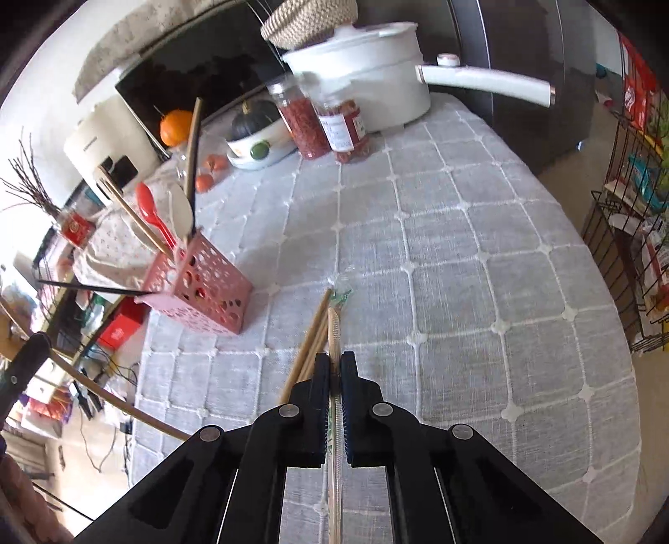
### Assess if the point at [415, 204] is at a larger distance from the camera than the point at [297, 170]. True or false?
False.

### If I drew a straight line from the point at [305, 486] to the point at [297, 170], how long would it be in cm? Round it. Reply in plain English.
The segment joining the point at [305, 486] and the point at [297, 170] has a length of 41 cm.

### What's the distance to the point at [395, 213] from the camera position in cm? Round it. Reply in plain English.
From the lens, the point at [395, 213] is about 27 cm away.

